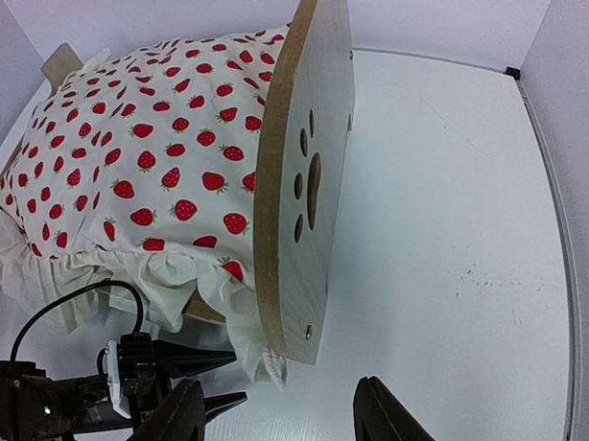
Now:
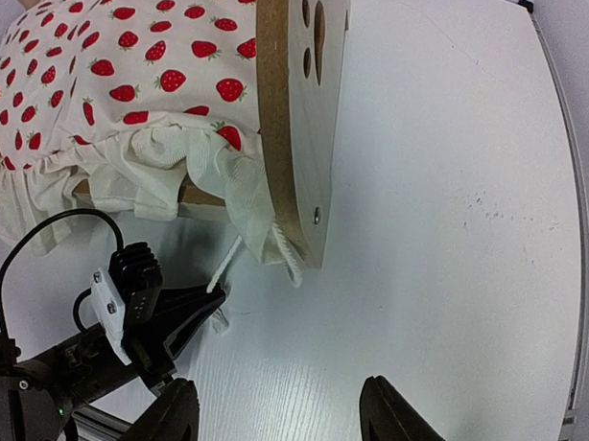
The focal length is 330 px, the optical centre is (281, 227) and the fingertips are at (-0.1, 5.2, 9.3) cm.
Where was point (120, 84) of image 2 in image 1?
[139, 208]
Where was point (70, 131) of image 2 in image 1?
[93, 240]
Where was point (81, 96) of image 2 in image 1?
[104, 215]
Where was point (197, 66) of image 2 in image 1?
[207, 198]
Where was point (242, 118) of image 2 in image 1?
[244, 250]
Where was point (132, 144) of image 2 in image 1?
[149, 265]
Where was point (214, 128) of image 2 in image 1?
[220, 263]
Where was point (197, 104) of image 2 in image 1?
[206, 234]
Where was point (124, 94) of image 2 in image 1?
[143, 218]
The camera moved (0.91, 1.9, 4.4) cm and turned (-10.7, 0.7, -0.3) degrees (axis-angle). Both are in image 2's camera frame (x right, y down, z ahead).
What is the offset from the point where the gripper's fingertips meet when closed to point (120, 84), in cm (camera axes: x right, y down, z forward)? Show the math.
In image 1: (139, 208)
Lens distortion: too large to triangulate
Estimated depth ~ 18.3 cm
Right of the camera ~ -10.5 cm
Down from the camera ~ -9.3 cm
From the fingertips = (right, down, depth) - fingertips = (-10.5, -9.3, 18.3) - (-0.1, 5.2, 9.3) = (-10.4, -14.5, 9.0) cm
Between the fingers? no
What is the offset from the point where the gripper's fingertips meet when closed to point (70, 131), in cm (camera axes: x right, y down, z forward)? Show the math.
In image 1: (93, 240)
Lens distortion: too large to triangulate
Estimated depth ~ 19.1 cm
Right of the camera ~ -14.7 cm
Down from the camera ~ -6.7 cm
From the fingertips = (right, down, depth) - fingertips = (-14.7, -6.7, 19.1) - (-0.1, 5.2, 9.3) = (-14.6, -11.9, 9.8) cm
Between the fingers? no
